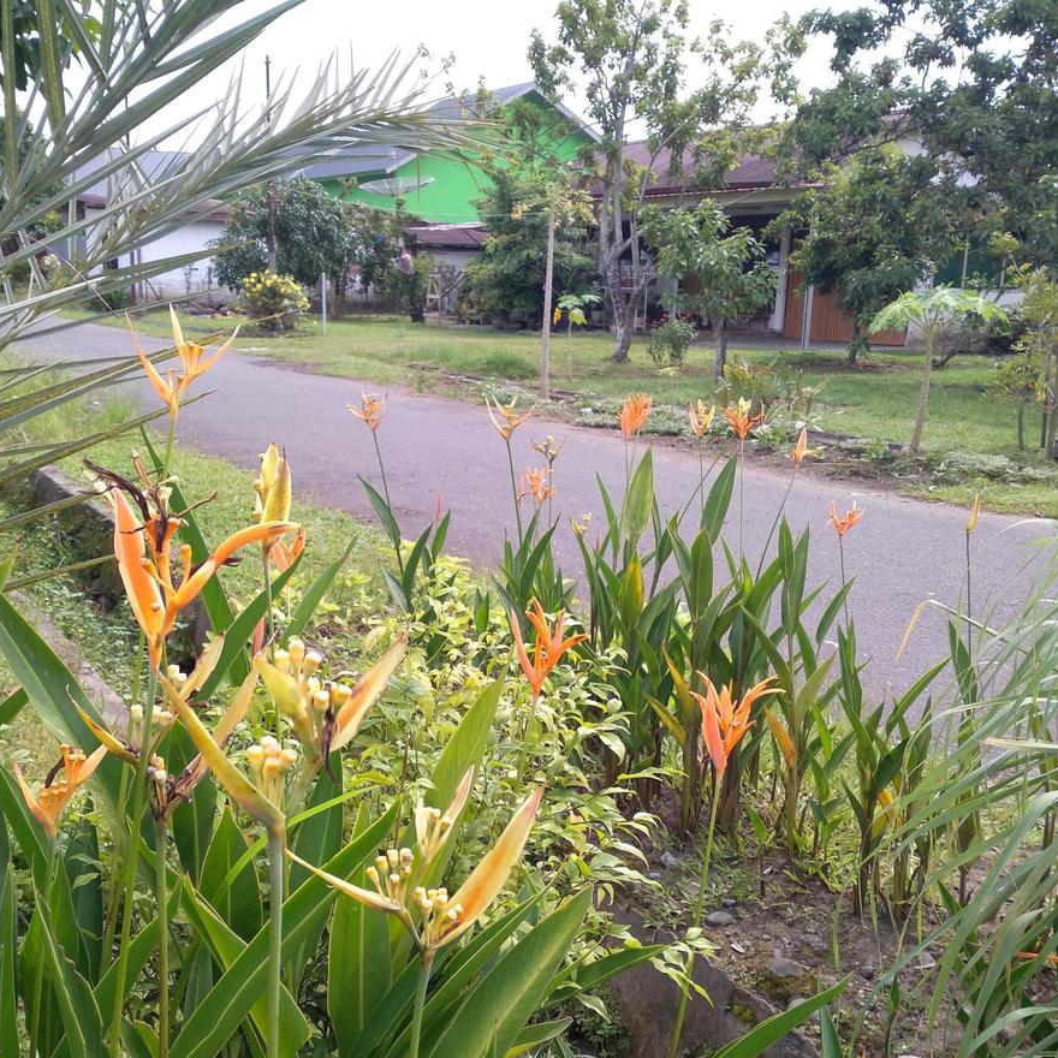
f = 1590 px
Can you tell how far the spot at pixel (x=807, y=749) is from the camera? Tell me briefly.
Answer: Looks like 107.6 cm.
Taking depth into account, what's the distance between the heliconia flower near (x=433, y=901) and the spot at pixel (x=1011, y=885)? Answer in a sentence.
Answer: My estimate is 36.0 cm.
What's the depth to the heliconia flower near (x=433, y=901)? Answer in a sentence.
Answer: That's 78.7 cm.
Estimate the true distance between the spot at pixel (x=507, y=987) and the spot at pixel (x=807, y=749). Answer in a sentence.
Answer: They're about 33.6 cm apart.
